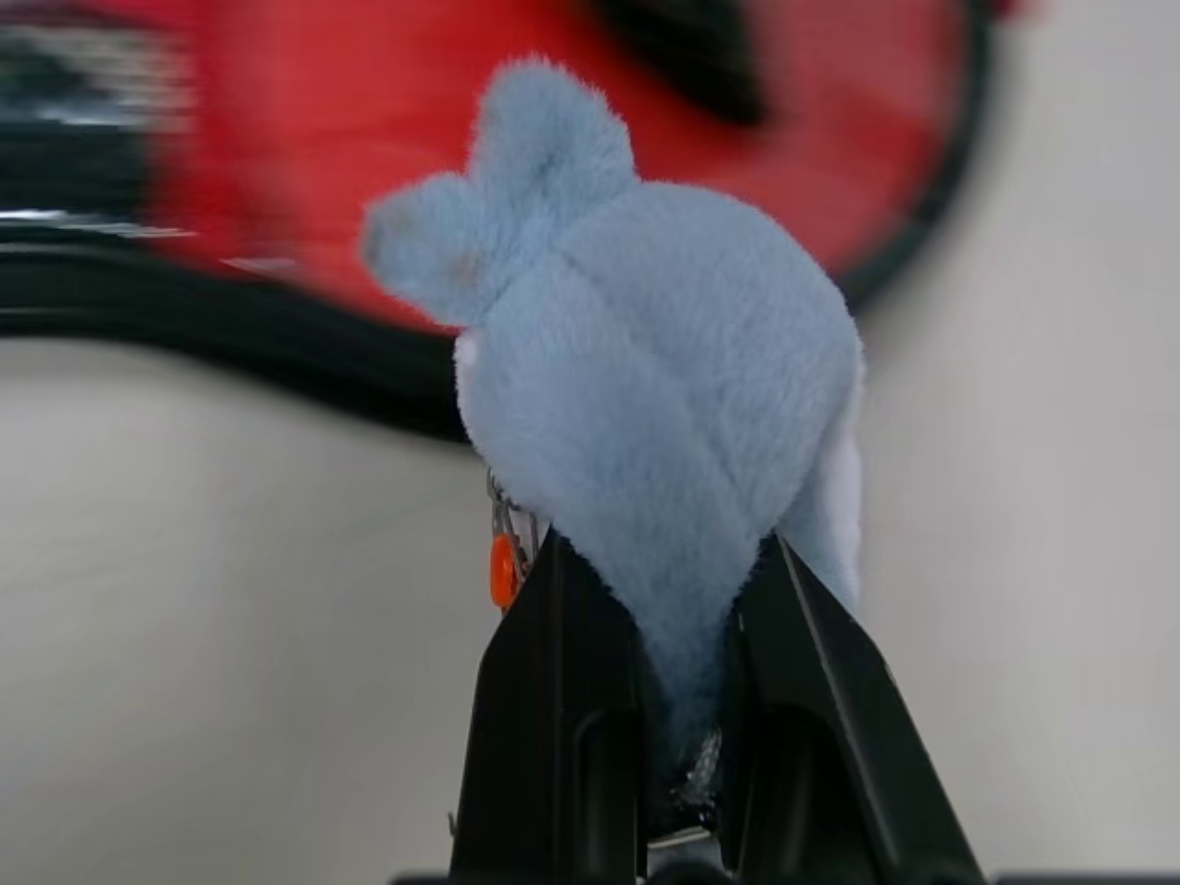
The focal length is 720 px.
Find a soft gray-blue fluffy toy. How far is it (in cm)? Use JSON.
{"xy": [660, 367], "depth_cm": 7.0}
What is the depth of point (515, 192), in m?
0.08
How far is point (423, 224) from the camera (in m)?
0.08
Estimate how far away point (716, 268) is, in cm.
7.6
